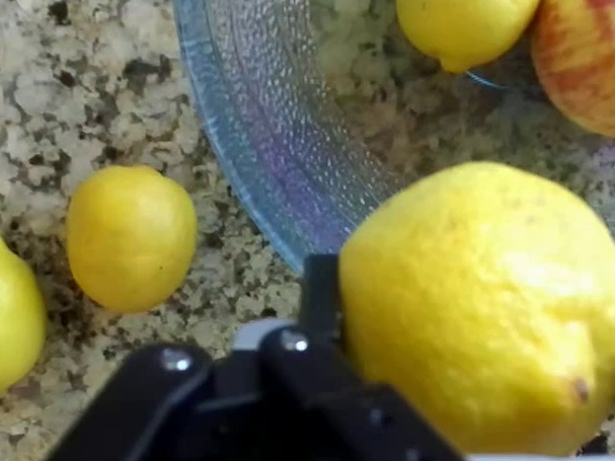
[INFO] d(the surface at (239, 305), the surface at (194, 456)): 25.9 centimetres
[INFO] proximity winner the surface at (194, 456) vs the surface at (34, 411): The surface at (194, 456)
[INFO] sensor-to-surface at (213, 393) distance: 11.5 centimetres
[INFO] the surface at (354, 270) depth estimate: 14.7 centimetres
